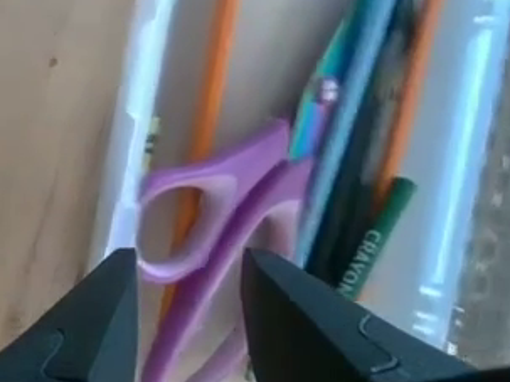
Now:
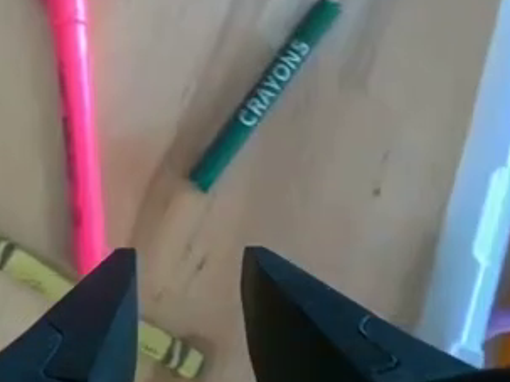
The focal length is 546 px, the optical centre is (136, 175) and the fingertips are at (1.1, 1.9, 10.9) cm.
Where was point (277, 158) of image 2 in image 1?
out of view
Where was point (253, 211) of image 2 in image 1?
out of view
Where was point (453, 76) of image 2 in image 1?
out of view
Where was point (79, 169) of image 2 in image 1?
out of view
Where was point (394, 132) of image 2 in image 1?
out of view
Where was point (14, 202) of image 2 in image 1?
out of view
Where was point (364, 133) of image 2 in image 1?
out of view
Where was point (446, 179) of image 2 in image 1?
[120, 43]
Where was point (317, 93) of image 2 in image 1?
out of view
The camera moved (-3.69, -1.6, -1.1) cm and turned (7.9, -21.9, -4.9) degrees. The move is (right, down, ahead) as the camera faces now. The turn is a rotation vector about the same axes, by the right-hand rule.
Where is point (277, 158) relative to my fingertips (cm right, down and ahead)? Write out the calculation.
Match in image 1: out of view, so can't triangulate
Depth by eye ≈ 17.2 cm
Right of the camera = (x - centre x) * depth / focal length = (277 - 136) * 17.2 / 546 = 4.4 cm
Down from the camera = (y - centre y) * depth / focal length = (158 - 175) * 17.2 / 546 = -0.5 cm
From the fingertips = (right, down, depth) - fingertips = (4.4, -0.5, 17.2) - (1.1, 1.9, 10.9) = (3.3, -2.4, 6.3) cm
If I closed now, would that point be between the fingertips? no
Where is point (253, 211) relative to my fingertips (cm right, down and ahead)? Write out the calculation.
Match in image 1: out of view, so can't triangulate
Depth by eye ≈ 17.1 cm
Right of the camera = (x - centre x) * depth / focal length = (253 - 136) * 17.1 / 546 = 3.7 cm
Down from the camera = (y - centre y) * depth / focal length = (211 - 175) * 17.1 / 546 = 1.1 cm
From the fingertips = (right, down, depth) - fingertips = (3.7, 1.1, 17.1) - (1.1, 1.9, 10.9) = (2.6, -0.8, 6.2) cm
If I closed now, would that point be between the fingertips? no
